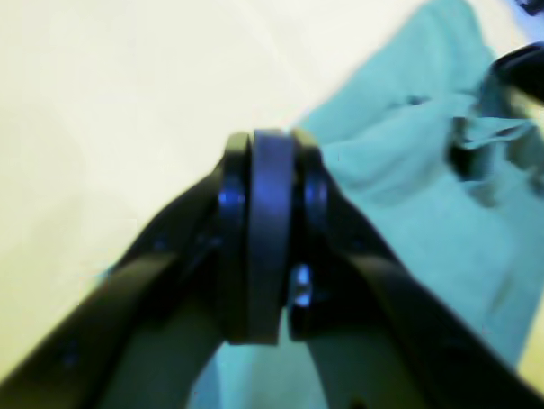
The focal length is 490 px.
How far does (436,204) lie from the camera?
290 mm

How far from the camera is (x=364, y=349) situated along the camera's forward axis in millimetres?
76

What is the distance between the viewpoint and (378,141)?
0.27 m

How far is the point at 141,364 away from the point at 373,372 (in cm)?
3.4

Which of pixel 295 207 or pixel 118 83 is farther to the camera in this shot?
pixel 118 83

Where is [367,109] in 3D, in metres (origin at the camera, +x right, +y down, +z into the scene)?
(0.055, -0.055, 0.284)

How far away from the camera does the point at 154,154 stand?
17.9 cm

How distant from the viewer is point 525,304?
302 mm

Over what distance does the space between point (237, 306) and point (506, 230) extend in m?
0.28

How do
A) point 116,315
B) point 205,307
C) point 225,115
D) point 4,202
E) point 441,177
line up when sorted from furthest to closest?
point 441,177 > point 225,115 > point 4,202 > point 205,307 > point 116,315

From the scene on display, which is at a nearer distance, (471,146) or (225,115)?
(225,115)

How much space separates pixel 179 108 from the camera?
0.20m

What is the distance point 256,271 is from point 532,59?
374 millimetres

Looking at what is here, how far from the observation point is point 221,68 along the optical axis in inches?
8.83

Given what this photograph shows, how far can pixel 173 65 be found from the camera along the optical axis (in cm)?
20.7

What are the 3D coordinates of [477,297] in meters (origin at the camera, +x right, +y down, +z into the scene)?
(0.115, 0.052, 0.277)

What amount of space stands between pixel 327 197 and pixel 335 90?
0.19 metres

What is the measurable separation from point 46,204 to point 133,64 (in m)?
0.07

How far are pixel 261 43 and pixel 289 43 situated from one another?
0.072 feet

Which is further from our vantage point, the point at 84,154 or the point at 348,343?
the point at 84,154

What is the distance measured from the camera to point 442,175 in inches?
12.06

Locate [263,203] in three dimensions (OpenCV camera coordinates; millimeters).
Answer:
(-2, 0, 94)

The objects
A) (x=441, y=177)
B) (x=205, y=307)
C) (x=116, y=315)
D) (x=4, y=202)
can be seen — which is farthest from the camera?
(x=441, y=177)
